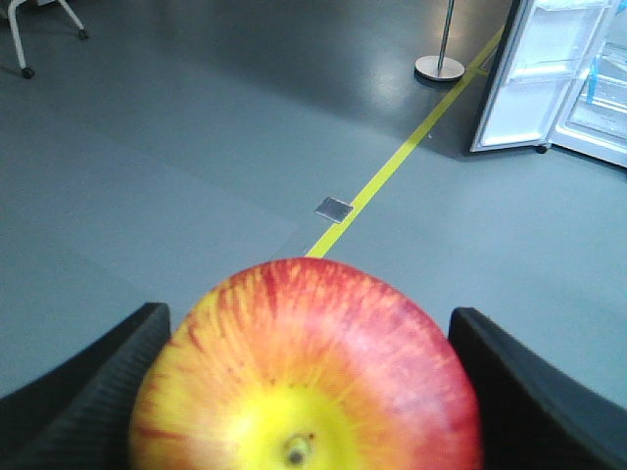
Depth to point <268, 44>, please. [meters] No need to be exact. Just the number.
2.9
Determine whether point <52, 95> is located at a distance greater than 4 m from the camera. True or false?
False
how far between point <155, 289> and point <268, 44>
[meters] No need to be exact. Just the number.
1.9
